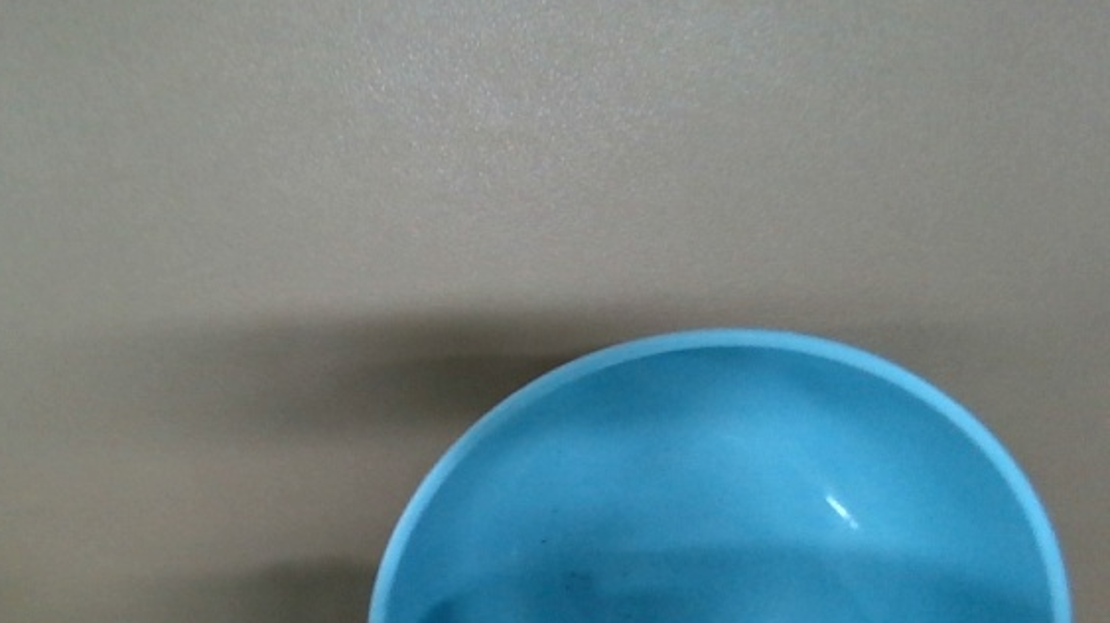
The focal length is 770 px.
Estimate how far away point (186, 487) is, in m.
0.201
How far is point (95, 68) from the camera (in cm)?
18.1
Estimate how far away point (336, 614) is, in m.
0.206
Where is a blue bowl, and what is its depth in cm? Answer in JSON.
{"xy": [714, 558], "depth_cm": 19.1}
